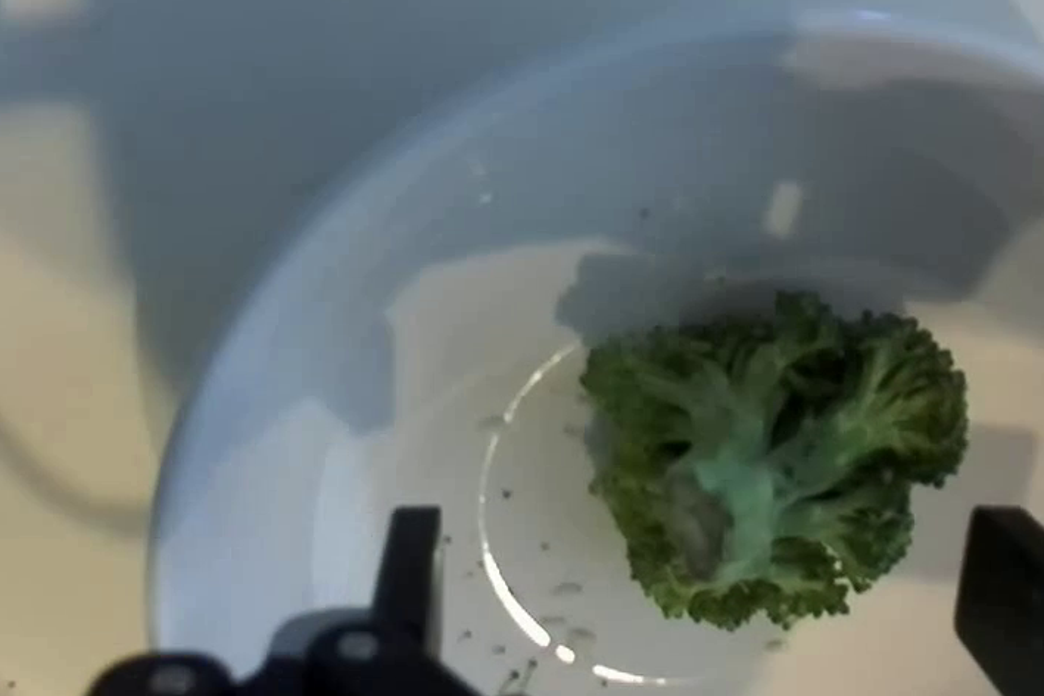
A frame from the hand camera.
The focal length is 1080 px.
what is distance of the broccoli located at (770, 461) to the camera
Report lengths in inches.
Its depth is about 6.6in.
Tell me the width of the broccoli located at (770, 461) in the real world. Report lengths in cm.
I'd say 6.3cm.
